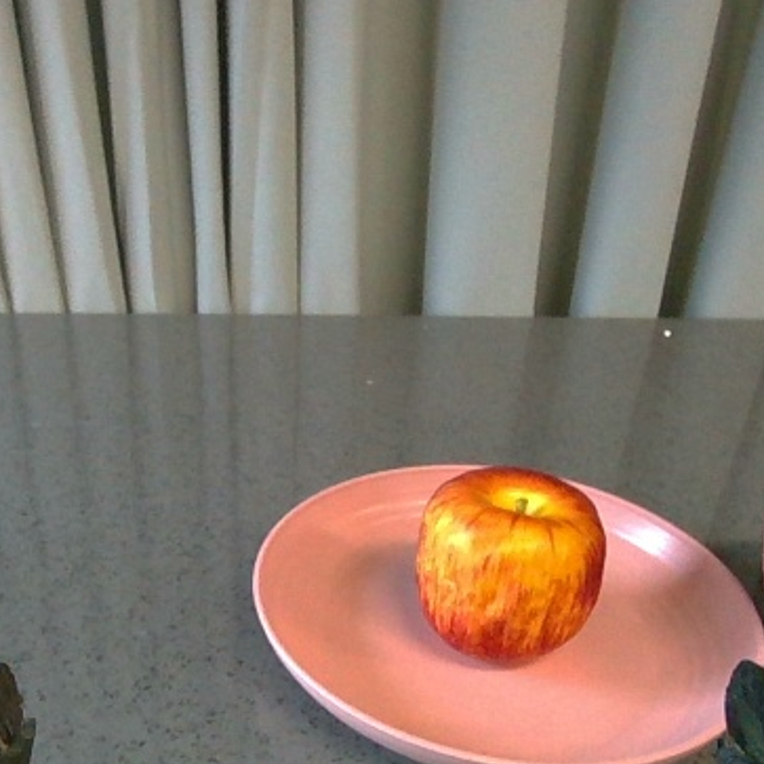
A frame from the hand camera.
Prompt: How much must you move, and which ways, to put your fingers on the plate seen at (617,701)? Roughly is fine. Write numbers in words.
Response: right by eleven centimetres / down by fifteen centimetres / forward by fifteen centimetres

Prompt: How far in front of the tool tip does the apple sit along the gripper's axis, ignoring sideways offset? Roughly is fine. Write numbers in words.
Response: sixteen centimetres

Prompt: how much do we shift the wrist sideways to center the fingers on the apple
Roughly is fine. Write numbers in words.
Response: right by seven centimetres

